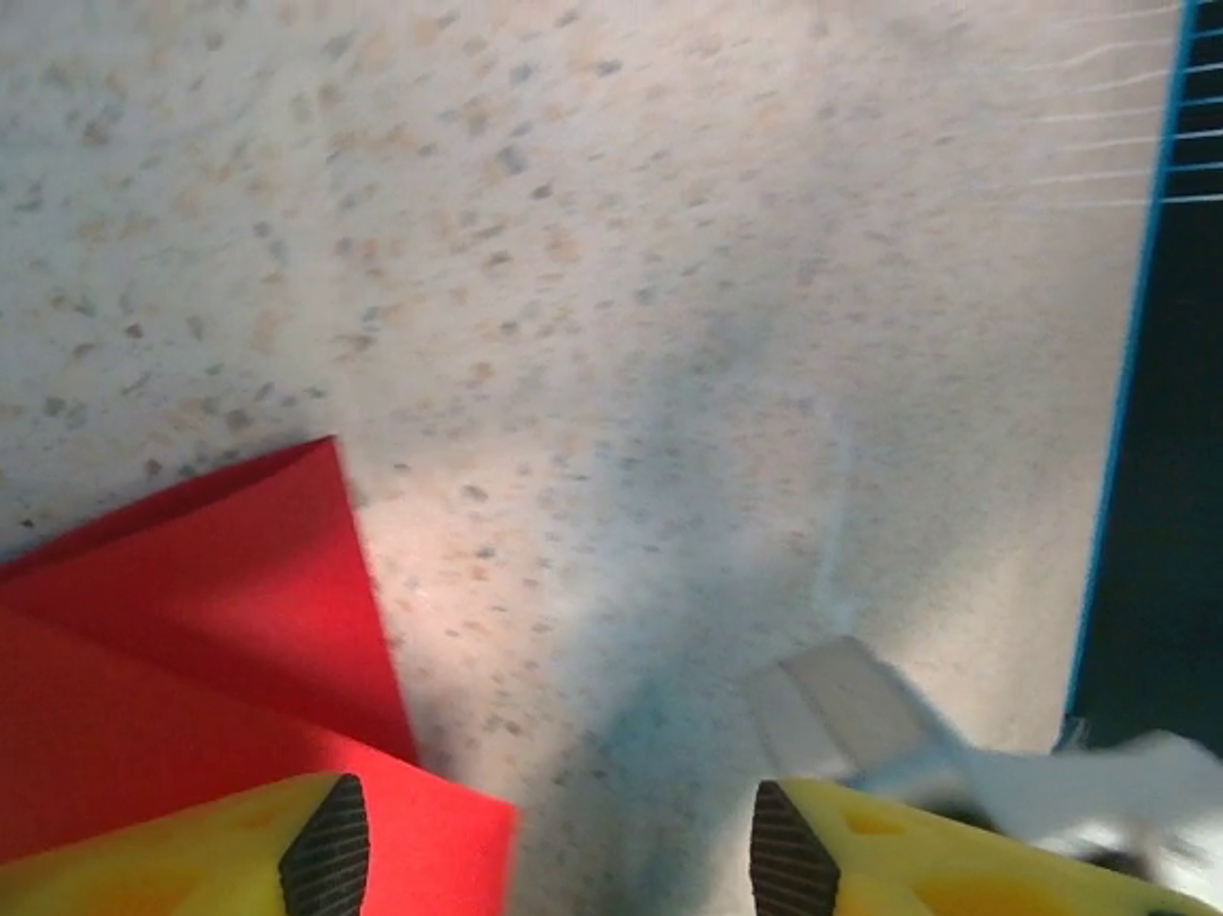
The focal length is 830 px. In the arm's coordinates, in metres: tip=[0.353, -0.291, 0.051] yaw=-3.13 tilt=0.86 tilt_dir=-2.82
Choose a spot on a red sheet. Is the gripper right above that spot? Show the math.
Red sheet: at (47, 701)
Where the gripper would land: (340, 695)
Gap right in the image ~ -0.037 m
Gap up in the image ~ 0.011 m
Image right, in the arm's axes = (cos(yaw), sin(yaw)) = (cos(-3.13), sin(-3.13)) = (-1.000, -0.012)
Image up, in the arm's axes = (-sin(yaw), cos(yaw)) = (0.012, -1.000)
Move = gap right * image right + gap up * image up = -0.037 * (-1.000, -0.012) + 0.011 * (0.012, -1.000) = (0.037, -0.011) m
New position = tip + move = (0.353, -0.291) + (0.037, -0.011) = (0.390, -0.302) m
Length of the move = sqrt(0.037**2 + (-0.011)**2) = 0.039 m
Lined up (within 0.02 m)? 0.039 >= 0.02, so no
